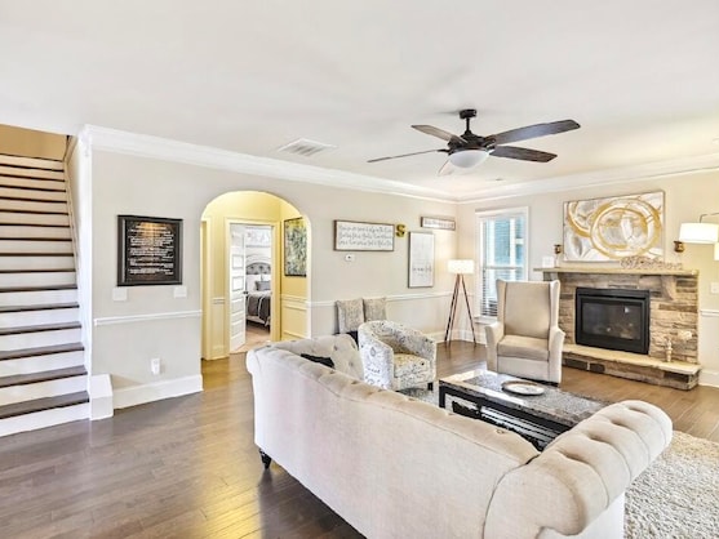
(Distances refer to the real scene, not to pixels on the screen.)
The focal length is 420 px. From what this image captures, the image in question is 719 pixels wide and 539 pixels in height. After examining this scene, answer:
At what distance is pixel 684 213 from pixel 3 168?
9.39 meters

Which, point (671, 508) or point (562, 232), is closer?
point (671, 508)

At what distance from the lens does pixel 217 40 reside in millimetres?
2317

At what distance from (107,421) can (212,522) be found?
2.03 m

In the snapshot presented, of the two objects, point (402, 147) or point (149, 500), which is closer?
point (149, 500)

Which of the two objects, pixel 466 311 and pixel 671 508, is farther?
pixel 466 311

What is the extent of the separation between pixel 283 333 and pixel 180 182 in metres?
3.15

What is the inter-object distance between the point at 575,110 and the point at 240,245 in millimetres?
4968

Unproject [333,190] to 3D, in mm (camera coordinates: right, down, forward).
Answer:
(-367, -1108, 5809)

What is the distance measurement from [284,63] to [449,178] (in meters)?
4.09

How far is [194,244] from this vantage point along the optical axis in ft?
14.9

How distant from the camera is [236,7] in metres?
2.02

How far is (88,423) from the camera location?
359 centimetres

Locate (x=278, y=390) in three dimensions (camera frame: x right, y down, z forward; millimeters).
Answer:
(-508, 749, 2571)

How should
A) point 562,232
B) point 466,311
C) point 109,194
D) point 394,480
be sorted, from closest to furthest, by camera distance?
1. point 394,480
2. point 109,194
3. point 562,232
4. point 466,311

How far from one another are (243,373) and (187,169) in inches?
101

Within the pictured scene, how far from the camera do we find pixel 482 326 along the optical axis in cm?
740

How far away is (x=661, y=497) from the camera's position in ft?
8.57

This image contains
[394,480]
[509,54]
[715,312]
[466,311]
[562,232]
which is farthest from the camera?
[466,311]

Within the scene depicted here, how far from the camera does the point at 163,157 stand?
4.26 metres

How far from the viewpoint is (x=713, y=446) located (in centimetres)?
333

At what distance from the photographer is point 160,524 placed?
2.23 metres

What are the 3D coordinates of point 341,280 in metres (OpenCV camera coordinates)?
(-0.27, 0.16, 5.96)
